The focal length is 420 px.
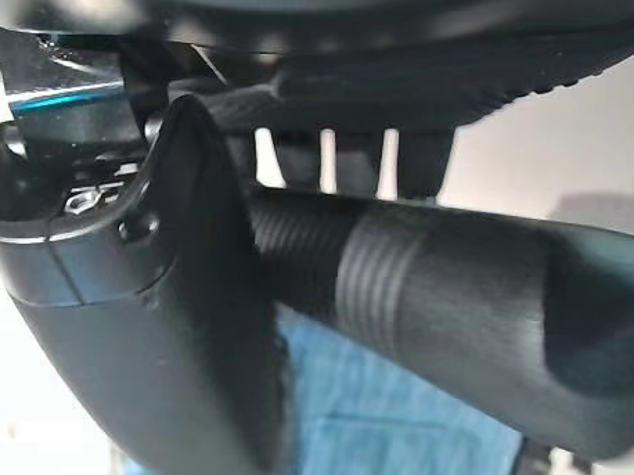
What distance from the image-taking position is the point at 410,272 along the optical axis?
73 millimetres

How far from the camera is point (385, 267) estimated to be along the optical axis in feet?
0.248

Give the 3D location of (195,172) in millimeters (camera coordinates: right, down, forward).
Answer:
(-18, -9, 61)

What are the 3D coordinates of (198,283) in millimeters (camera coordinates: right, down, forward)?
(-18, 7, 61)

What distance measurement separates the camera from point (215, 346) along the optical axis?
0.215 ft

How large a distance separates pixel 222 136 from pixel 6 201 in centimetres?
3.2

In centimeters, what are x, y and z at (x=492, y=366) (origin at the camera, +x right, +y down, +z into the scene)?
(2.7, 2.0, 6.4)

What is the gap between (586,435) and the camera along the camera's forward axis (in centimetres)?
5.8

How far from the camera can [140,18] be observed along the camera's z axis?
2.06 inches

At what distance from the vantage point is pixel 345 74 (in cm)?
6.4

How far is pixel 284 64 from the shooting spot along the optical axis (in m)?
0.065

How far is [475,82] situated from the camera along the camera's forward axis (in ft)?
0.218

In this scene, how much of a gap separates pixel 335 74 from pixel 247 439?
6.7 cm

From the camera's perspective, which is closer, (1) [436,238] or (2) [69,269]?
(2) [69,269]

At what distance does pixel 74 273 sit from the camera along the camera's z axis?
0.052 meters

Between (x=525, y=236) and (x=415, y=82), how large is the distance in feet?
0.098

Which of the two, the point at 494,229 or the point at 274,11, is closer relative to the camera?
the point at 274,11

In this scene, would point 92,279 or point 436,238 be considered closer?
point 92,279

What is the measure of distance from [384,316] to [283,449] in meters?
0.041

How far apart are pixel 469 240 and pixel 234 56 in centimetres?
4.7

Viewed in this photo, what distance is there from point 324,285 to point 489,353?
0.104ft
